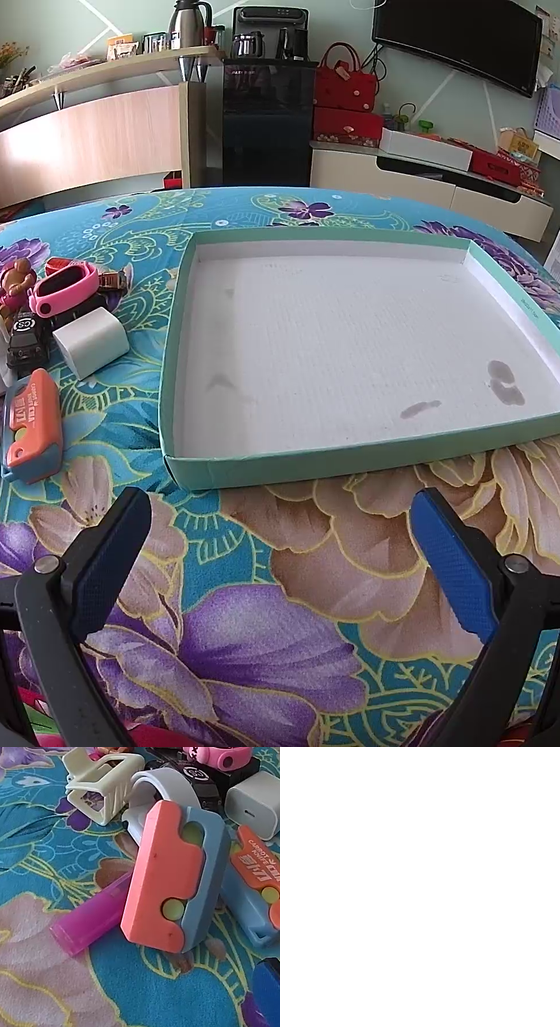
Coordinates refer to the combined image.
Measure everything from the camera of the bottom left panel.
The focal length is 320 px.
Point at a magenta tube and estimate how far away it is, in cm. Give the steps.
Location: (94, 916)
Edge pixels: (89, 898), (111, 929)
Size in the image = √((111 - 89)² + (929 - 898)²) = 38 px
Actual size ≈ 2.0 cm
Depth = focal length · actual size / size in the image = 320 · 2.0 / 38 = 16.8 cm
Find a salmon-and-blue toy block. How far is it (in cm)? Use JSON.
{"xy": [177, 875], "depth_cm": 14.7}
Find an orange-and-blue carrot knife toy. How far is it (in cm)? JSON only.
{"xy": [265, 886], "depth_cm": 15.7}
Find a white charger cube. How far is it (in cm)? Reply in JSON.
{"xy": [263, 805], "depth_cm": 19.0}
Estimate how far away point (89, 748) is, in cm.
27.8
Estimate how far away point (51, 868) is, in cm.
19.1
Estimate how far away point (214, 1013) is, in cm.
13.4
